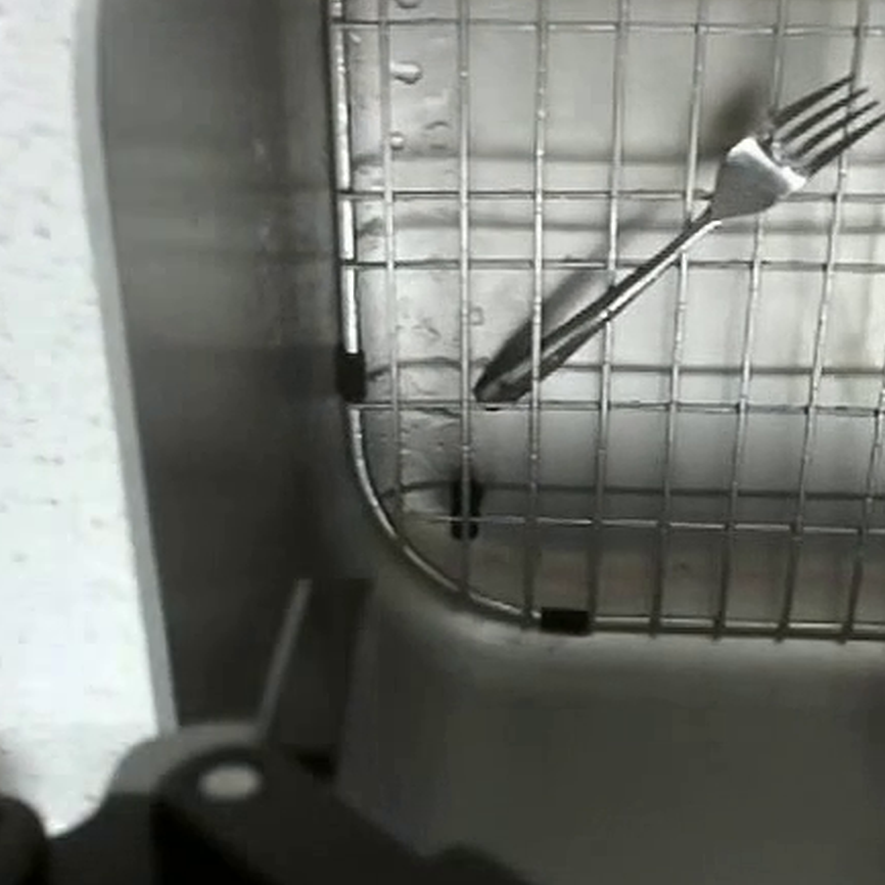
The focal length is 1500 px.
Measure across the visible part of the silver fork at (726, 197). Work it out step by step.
Actual size: about 18.5 cm
Opposite edges: (477, 396), (863, 90)
Size in pixels = sqrt((863 - 477)^2 + (396 - 90)^2) = 493 px
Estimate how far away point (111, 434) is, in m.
0.345
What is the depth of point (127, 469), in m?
0.354
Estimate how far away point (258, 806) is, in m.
0.112
